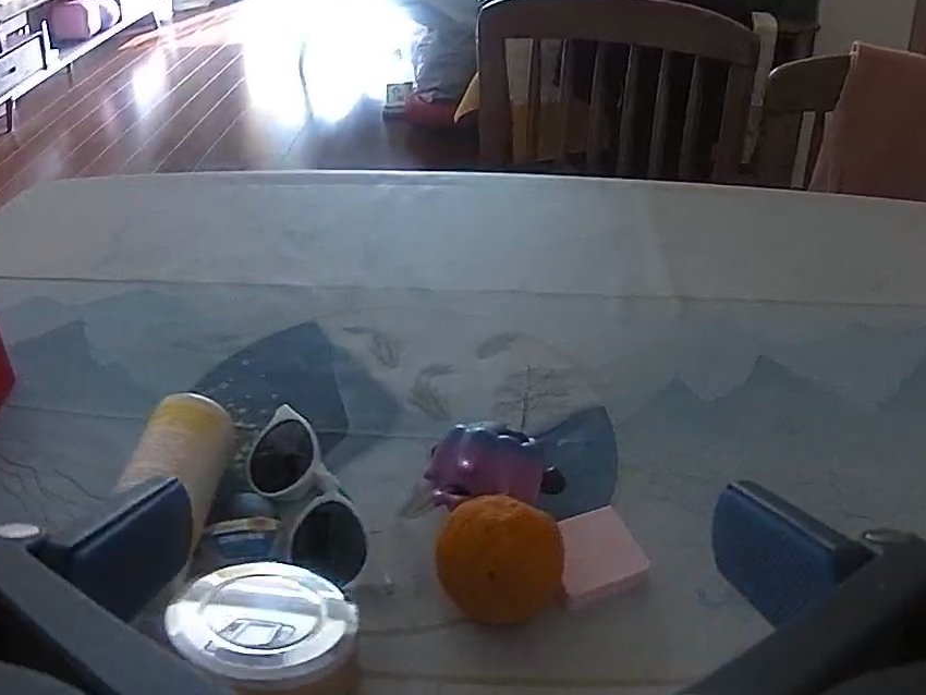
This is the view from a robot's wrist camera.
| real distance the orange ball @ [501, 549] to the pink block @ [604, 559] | 6.4 centimetres |
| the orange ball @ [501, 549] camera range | 30.9 centimetres |
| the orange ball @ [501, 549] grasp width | 5.1 centimetres |
